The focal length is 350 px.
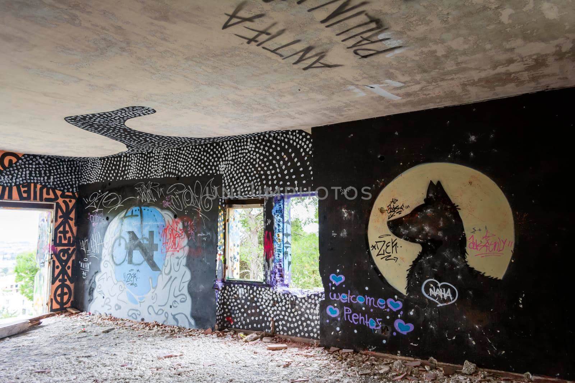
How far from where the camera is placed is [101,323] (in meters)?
6.49

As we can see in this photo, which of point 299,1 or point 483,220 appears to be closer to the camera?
point 299,1

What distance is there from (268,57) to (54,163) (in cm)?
653

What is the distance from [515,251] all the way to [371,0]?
308 centimetres

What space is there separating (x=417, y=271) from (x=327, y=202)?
1451 mm

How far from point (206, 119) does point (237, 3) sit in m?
2.57

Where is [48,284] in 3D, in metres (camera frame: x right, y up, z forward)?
(-4.85, -1.88, 7.18)

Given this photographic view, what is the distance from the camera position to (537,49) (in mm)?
2824

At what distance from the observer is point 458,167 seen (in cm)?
409

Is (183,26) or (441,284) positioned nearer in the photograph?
(183,26)

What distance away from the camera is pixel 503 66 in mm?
3137

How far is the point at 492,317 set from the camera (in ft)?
12.5

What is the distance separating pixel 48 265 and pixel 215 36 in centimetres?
688

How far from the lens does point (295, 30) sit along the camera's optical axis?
2.49 metres

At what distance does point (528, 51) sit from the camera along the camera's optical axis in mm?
2852

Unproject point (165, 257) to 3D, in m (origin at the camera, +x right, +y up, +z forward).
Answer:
(-2.17, -1.17, 6.27)

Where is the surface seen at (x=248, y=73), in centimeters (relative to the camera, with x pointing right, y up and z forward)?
(-35, 107, 320)

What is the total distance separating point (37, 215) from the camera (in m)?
7.39

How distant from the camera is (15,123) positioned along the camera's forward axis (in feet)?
15.7

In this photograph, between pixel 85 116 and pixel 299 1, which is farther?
pixel 85 116

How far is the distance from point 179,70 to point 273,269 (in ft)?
10.4

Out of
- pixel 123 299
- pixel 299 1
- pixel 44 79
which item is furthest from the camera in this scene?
pixel 123 299

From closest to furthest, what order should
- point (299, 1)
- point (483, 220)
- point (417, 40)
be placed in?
point (299, 1), point (417, 40), point (483, 220)
